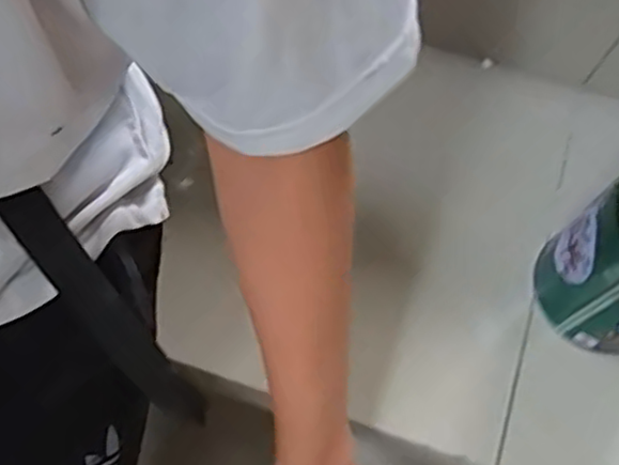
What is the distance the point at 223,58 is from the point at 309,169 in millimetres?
79

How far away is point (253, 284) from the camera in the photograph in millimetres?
386

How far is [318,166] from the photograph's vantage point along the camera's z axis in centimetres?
32.9

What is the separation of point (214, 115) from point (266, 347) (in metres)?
0.152

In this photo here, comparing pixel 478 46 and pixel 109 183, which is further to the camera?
pixel 478 46

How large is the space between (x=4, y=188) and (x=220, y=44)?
143 millimetres

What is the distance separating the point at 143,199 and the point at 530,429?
1.013 ft

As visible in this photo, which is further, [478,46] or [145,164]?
[478,46]

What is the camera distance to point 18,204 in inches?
13.96

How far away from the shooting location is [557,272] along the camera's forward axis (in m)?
0.513

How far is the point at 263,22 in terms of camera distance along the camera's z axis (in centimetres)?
24.7

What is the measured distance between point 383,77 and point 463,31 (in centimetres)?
31.0

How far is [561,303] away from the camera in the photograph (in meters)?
0.523

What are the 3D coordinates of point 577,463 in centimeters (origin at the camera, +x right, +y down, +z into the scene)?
(18.1, 15.8, 50.5)

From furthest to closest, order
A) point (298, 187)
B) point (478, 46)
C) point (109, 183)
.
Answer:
1. point (478, 46)
2. point (109, 183)
3. point (298, 187)

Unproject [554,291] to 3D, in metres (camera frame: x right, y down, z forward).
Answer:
(0.172, 0.042, 0.530)

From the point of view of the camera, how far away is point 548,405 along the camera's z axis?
0.522 m

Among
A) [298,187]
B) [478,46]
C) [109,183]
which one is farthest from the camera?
[478,46]

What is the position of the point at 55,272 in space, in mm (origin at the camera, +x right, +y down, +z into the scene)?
(-131, 21, 365)

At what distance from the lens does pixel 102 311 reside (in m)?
0.381

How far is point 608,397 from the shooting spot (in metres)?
0.523

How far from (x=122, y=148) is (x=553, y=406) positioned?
13.53 inches
